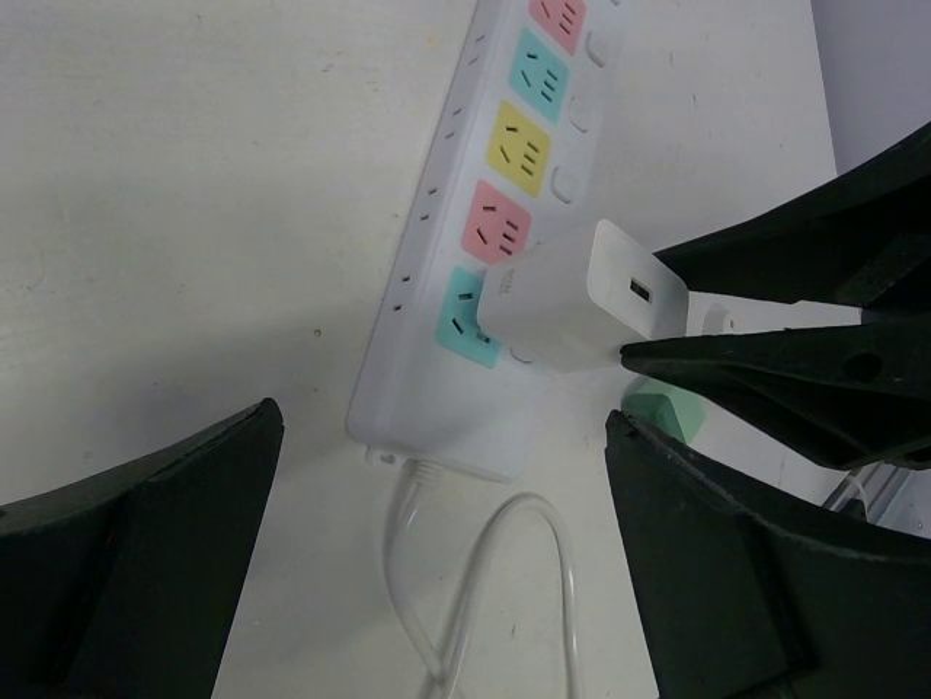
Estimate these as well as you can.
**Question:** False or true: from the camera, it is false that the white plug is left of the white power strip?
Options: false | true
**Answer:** true

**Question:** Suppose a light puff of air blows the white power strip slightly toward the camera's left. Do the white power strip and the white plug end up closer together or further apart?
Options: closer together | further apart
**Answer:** further apart

